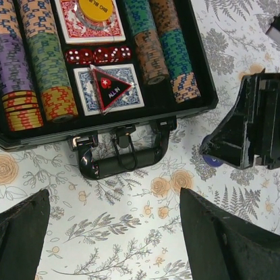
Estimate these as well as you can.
1. hey which is nearer the gripper tips, the case near (25, 138) or the handle near (120, 162)? Reply in plain English.
Out of the case near (25, 138) and the handle near (120, 162), the TCP is closer to the case.
